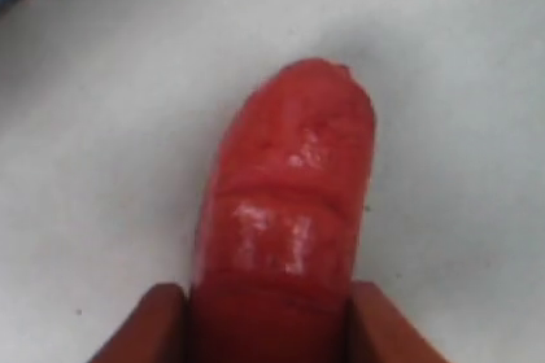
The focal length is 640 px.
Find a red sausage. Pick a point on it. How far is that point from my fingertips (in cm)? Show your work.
Where the fingertips would meet: at (265, 334), depth ≈ 12.0 cm
Red sausage: at (286, 193), depth ≈ 10.2 cm
Ahead = object depth − fingertip depth = 10.2 − 12.0 = -1.8 cm
Right of the fingertips ≈ 0.3 cm
Down from the fingertips ≈ -2.7 cm
Distance = √(ahead² + right² + down²) = √((-1.8)² + 0.3² + (-2.7)²) = 3.3 cm
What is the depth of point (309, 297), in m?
0.101
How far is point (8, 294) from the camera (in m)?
0.129
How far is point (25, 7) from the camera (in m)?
0.118
